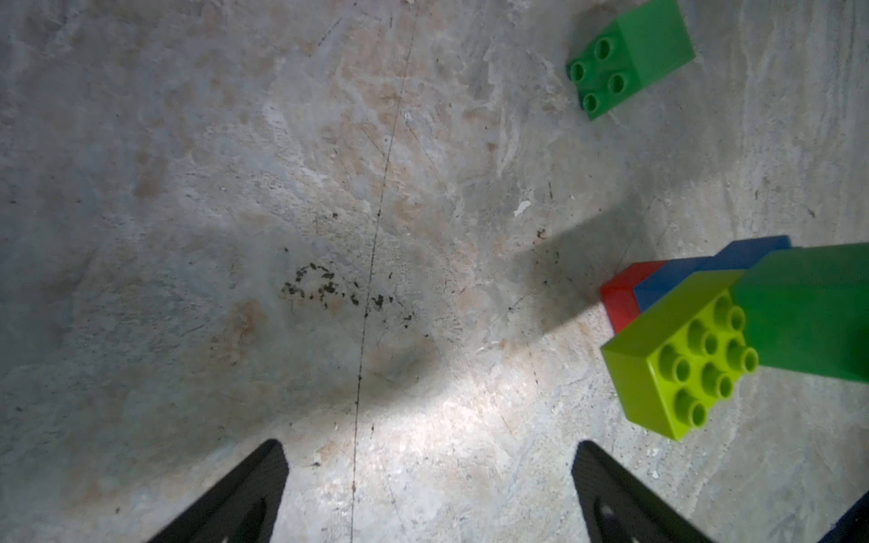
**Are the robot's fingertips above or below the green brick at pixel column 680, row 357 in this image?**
Below

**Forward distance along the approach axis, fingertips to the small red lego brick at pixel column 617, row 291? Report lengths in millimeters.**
76 millimeters

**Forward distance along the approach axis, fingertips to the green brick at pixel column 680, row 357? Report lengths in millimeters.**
17 millimeters

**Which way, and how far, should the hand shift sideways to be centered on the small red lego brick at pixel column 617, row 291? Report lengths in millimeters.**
Right 98 millimeters

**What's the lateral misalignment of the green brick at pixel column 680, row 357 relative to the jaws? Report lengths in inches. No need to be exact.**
Right 3 inches

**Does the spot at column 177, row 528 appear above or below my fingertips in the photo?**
Below

